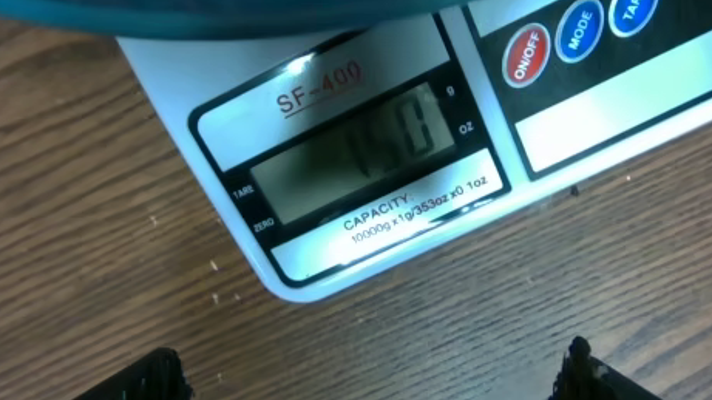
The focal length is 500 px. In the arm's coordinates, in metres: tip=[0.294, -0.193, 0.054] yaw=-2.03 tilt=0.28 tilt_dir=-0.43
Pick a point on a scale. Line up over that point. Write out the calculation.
Scale: pixel (372, 138)
Spot straight below the gripper: (380, 273)
Gap right in the image ≈ -0.002 m
Gap up in the image ≈ 0.043 m
Image right, in the arm's axes = (cos(yaw), sin(yaw)) = (cos(-2.03), sin(-2.03)) = (-0.443, -0.896)
Image up, in the arm's axes = (-sin(yaw), cos(yaw)) = (0.896, -0.443)
Move = gap right · image right + gap up · image up = -0.002 · (-0.443, -0.896) + 0.043 · (0.896, -0.443) = (0.039, -0.017) m
Goal = tip + move = (0.294, -0.193) + (0.039, -0.017) = (0.333, -0.210) m
Distance to move = √(0.039² + (-0.017)²) = 0.043 m
Lined up before moving (within 0.02 m)? 0.043 ≥ 0.02, so no
